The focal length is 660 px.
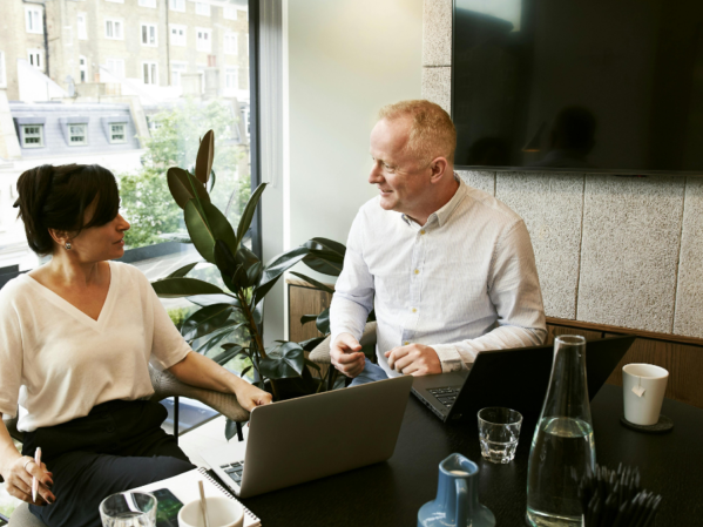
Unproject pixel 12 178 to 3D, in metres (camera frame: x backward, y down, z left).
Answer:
(-2.36, -0.31, 1.25)

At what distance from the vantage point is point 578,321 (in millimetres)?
2720

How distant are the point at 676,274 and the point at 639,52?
0.82 meters

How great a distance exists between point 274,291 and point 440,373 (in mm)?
2125

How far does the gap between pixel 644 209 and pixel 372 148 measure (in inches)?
45.0

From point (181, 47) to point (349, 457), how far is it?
2.55m

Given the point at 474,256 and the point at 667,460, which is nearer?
the point at 667,460

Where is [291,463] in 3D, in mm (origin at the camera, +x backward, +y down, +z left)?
(-1069, 325, 98)

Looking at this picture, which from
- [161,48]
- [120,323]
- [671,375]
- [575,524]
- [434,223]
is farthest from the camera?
[161,48]

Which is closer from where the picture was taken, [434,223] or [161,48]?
[434,223]

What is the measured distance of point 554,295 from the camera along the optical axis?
2.74m

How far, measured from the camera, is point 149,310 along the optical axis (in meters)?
1.80

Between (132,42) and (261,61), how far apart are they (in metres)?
0.80

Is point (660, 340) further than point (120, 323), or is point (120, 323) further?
point (660, 340)

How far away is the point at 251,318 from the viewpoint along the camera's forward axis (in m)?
2.73

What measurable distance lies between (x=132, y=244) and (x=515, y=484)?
7.31ft

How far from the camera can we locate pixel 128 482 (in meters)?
1.46

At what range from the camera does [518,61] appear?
2.67 meters

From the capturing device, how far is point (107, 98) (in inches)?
107

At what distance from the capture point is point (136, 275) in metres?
1.82

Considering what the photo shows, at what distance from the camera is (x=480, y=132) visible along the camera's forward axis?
2789 mm

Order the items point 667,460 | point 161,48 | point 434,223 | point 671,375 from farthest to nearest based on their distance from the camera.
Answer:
point 161,48, point 671,375, point 434,223, point 667,460

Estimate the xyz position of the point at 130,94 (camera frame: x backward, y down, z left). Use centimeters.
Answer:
(-284, -74, 97)
